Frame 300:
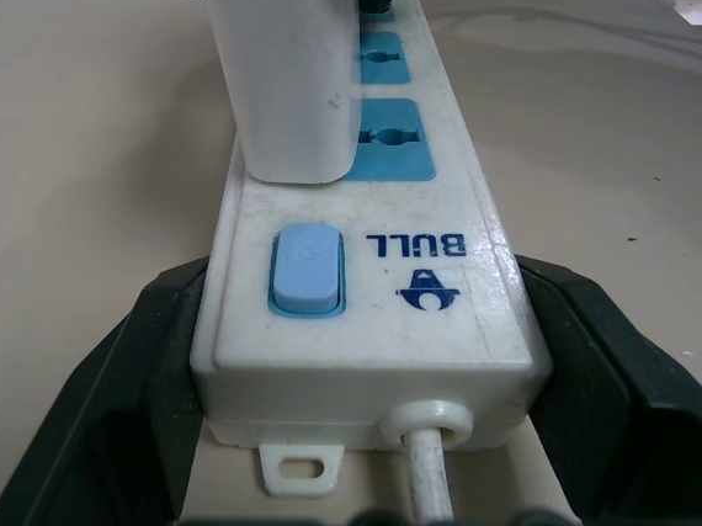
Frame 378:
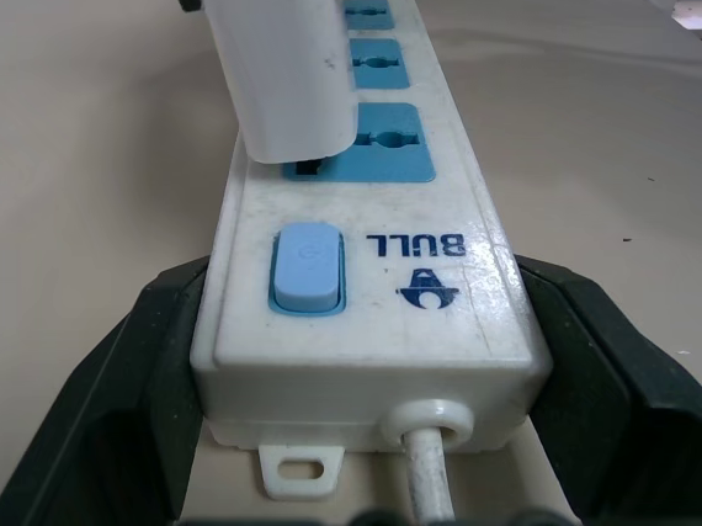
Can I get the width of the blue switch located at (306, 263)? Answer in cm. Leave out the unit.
1.2
